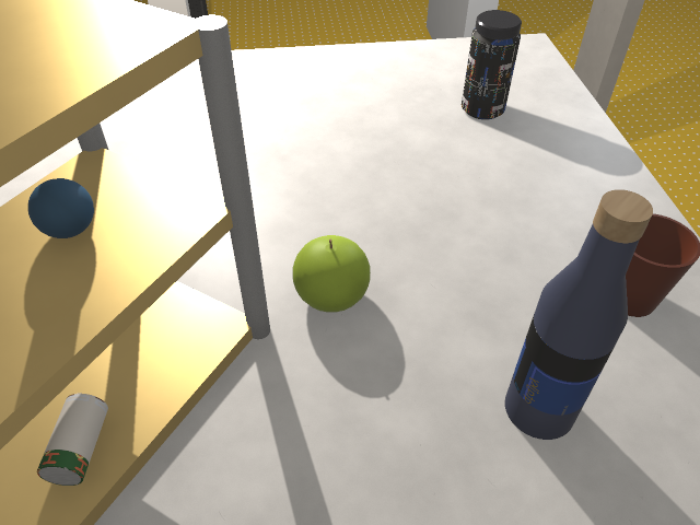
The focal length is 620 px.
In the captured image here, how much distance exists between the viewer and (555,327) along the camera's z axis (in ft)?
1.397

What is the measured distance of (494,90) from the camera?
81.1 cm

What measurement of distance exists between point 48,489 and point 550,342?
1.275 ft

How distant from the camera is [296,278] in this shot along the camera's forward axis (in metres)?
0.579

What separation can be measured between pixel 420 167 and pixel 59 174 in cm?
42.6

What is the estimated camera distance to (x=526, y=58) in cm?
97.2

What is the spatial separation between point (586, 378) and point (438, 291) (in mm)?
204

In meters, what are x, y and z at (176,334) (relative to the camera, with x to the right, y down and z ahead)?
(-0.160, 0.066, 0.569)

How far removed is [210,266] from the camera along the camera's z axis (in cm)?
65.2

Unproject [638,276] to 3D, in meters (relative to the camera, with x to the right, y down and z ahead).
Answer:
(0.264, 0.013, 0.564)

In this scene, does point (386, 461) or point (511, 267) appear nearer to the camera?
point (386, 461)

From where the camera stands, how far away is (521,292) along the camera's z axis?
629 millimetres

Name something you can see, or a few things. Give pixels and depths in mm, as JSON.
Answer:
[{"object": "battery", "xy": [73, 440], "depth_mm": 460}, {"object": "jar", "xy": [491, 63], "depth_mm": 785}, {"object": "bottle", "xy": [578, 322], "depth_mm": 413}, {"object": "ball", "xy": [60, 208], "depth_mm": 420}]

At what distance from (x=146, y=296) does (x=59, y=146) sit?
0.135 meters

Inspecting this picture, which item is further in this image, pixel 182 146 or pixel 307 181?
pixel 182 146

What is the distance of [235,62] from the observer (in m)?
0.957

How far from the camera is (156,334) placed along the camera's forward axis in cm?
56.8

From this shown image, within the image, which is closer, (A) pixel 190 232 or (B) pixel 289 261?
(A) pixel 190 232
